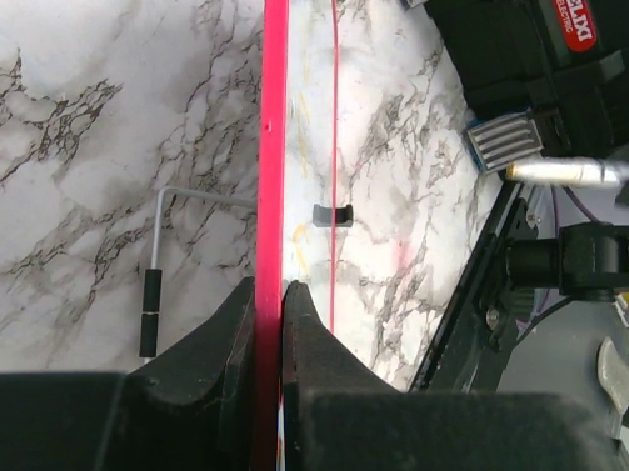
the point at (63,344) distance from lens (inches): 10.4
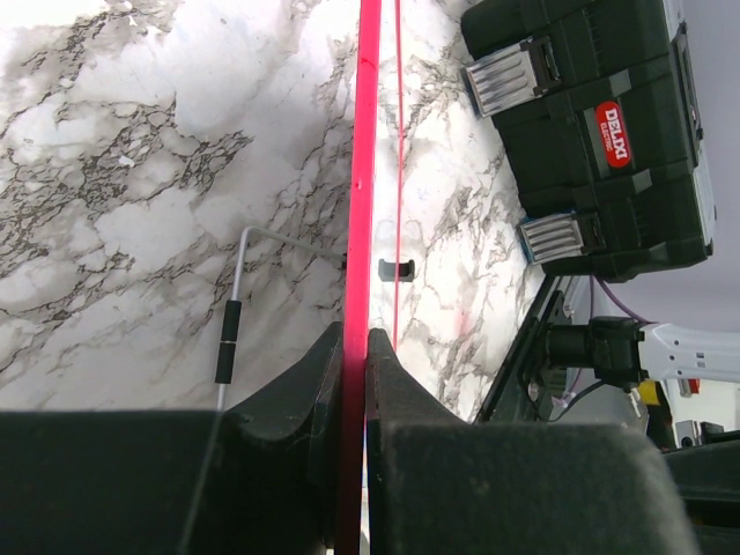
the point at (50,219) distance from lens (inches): 9.1
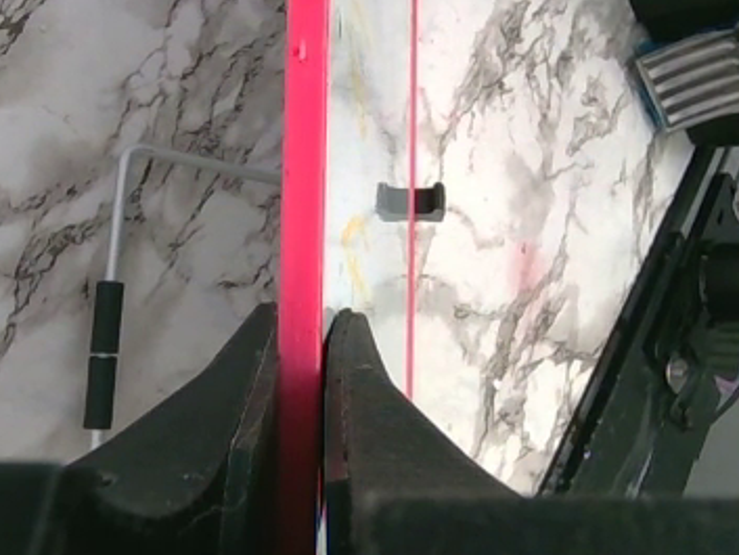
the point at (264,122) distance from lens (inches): 14.1
